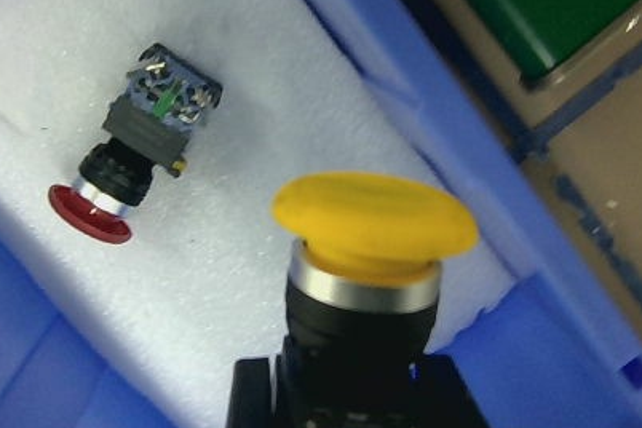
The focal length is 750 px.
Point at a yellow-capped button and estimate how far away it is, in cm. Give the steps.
Location: (371, 227)
Edge pixels: (278, 222), (478, 236)
Apparent span = sqrt((478 - 278)**2 + (236 - 222)**2) = 200 px
Real span ~ 3.6 cm
Depth = focal length * real span / apparent span = 750 * 3.6 / 200 = 13.5 cm
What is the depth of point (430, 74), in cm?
23.2
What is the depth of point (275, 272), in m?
0.326
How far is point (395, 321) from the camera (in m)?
0.132
